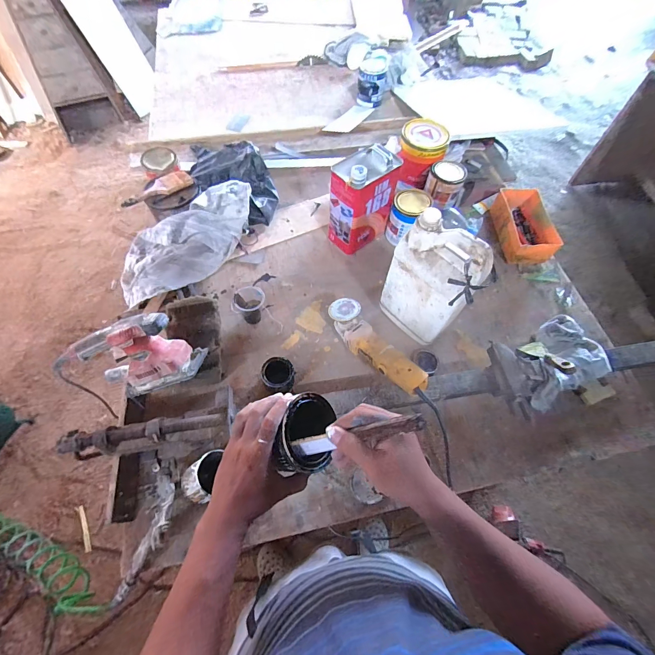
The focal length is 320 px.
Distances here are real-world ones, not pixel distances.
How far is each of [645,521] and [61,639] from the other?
222.6 centimetres

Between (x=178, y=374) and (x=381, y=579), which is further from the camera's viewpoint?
(x=178, y=374)

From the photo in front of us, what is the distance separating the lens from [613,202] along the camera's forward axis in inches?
78.75

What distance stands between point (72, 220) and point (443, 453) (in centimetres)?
234.2

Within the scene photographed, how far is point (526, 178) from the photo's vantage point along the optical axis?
7.262ft

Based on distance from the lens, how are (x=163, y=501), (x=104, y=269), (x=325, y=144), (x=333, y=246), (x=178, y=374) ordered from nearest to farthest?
(x=163, y=501), (x=178, y=374), (x=333, y=246), (x=325, y=144), (x=104, y=269)

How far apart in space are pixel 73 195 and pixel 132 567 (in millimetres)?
2277

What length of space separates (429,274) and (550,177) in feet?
7.008

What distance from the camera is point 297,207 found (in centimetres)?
103.7

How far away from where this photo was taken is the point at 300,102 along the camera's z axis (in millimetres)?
1294

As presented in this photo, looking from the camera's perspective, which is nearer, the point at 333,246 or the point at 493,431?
the point at 493,431

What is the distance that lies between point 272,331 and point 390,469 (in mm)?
533

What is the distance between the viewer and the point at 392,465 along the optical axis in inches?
14.77

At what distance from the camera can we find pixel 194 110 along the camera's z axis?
1.257 metres

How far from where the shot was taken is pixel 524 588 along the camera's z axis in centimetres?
35.3

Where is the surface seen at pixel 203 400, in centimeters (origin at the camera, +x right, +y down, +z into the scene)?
(-29.1, 17.1, 76.1)

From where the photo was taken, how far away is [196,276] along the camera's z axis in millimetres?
893

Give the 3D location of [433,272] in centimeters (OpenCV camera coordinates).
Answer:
(20.7, -10.6, 62.9)

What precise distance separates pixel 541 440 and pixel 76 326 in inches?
79.58

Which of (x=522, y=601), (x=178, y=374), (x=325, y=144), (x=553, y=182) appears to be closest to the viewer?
(x=522, y=601)

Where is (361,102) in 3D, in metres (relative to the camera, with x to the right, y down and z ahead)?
(0.133, -0.893, 1.282)

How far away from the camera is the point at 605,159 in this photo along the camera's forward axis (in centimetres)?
197.9

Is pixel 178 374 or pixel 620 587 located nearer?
pixel 178 374
